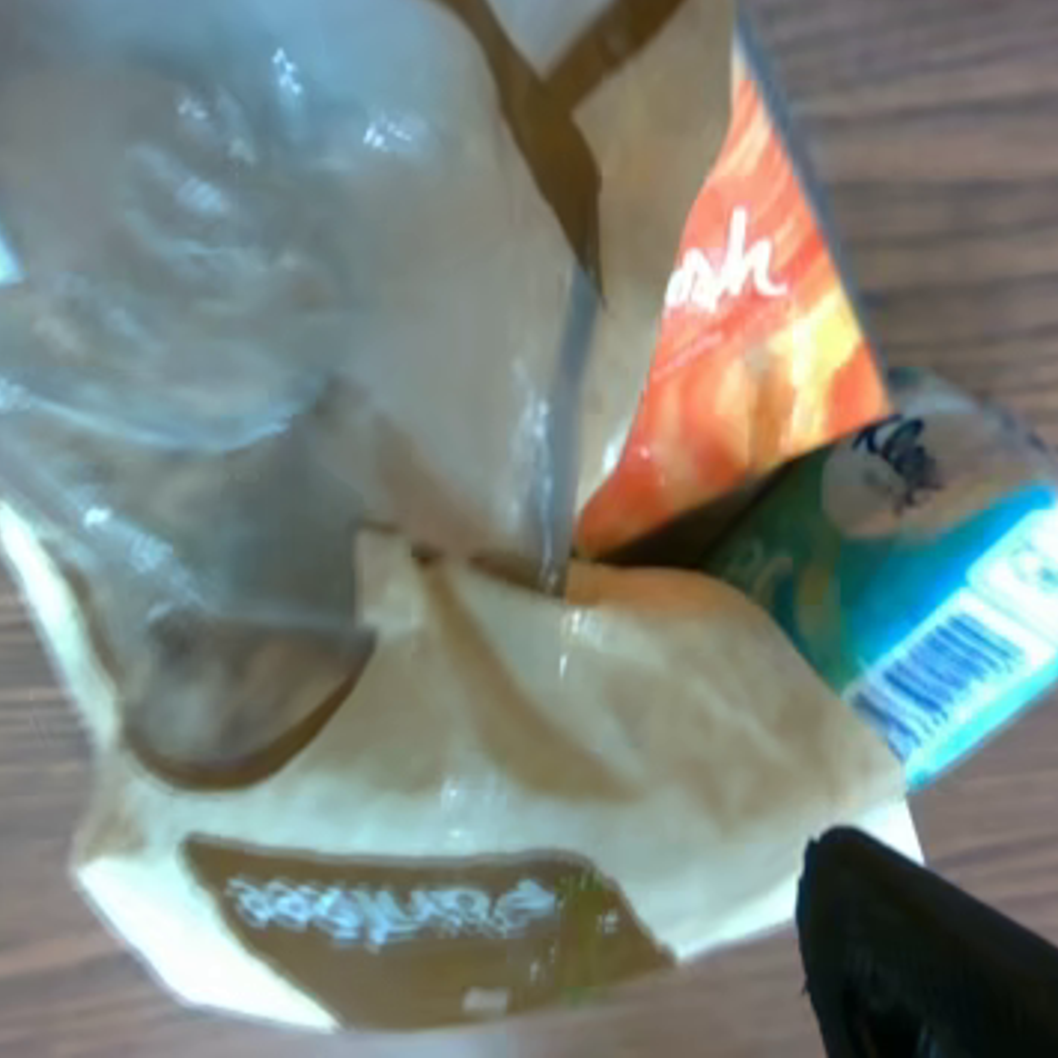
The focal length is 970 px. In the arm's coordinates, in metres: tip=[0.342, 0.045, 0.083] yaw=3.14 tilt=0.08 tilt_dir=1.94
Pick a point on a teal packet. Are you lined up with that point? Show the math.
Teal packet: at (937, 561)
Spot straight below the gripper: (391, 471)
Error right in the image ≈ 0.074 m
Error up in the image ≈ 0.007 m, ignoring height (the point only appears below the landing spot because of the viewpoint)
Image right, in the arm's axes = (cos(yaw), sin(yaw)) = (cos(3.14), sin(3.14)) = (-1.000, 0.002)
Image up, in the arm's axes = (-sin(yaw), cos(yaw)) = (-0.002, -1.000)
Move = error right * image right + error up * image up = 0.074 * (-1.000, 0.002) + 0.007 * (-0.002, -1.000) = (-0.074, -0.007) m
Goal = tip + move = (0.342, 0.045) + (-0.074, -0.007) = (0.268, 0.038) m
Distance to move = sqrt((-0.074)^2 + (-0.007)^2) = 0.074 m
Lined up (within 0.02 m)? 0.074 >= 0.02, so no
